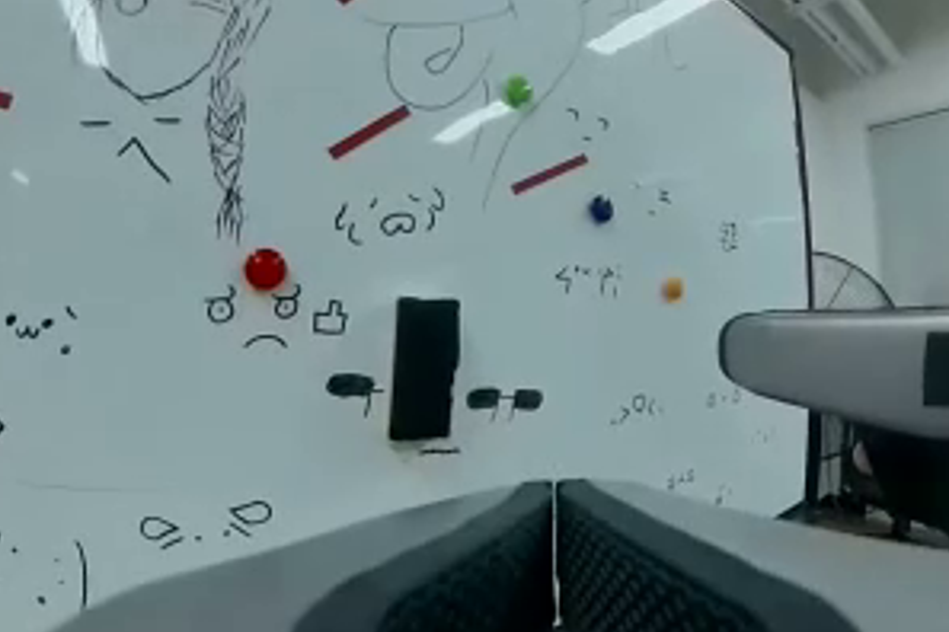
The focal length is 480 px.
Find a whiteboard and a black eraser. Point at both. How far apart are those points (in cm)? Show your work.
Whiteboard: pixel (126, 467), depth ≈ 24.7 cm
Black eraser: pixel (426, 371), depth ≈ 36.8 cm
Gap in the image plane ≈ 19.3 cm
Depth gap = 36.8 − 24.7 = 12.1 cm
Straight-line distance = √(gap in the image plane² + depth gap²) = √(19.3² + 12.1²) = 22.8 cm
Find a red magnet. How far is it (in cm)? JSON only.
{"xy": [263, 269], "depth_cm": 31.1}
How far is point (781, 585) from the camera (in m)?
0.060
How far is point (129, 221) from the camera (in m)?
0.267
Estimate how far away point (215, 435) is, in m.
0.286
